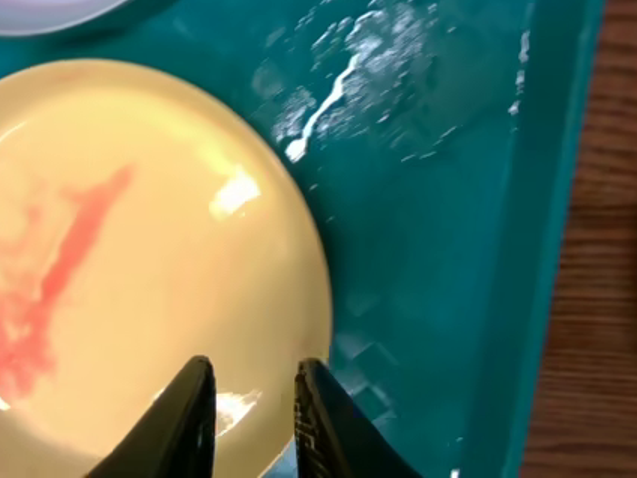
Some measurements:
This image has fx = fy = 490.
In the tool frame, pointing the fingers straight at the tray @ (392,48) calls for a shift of 2 inches to the right and 2 inches up.
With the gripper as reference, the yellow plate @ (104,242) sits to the left.
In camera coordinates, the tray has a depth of 7 inches.
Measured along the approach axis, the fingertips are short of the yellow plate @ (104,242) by 4 inches.
